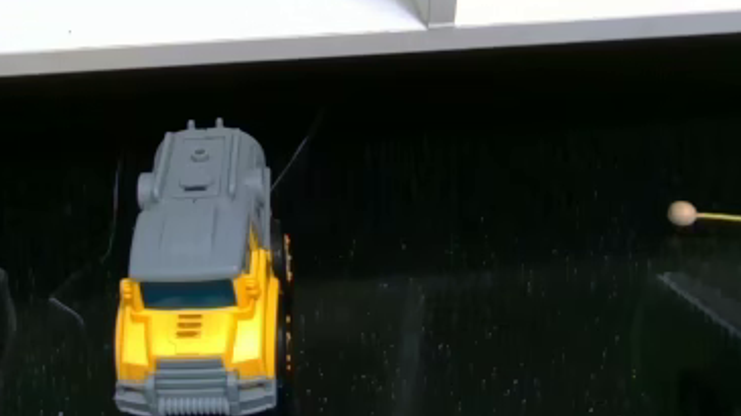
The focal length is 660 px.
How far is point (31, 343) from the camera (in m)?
0.280
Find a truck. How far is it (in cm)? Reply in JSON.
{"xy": [201, 335], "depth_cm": 22.4}
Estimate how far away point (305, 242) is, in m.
0.326
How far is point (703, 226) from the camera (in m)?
0.326
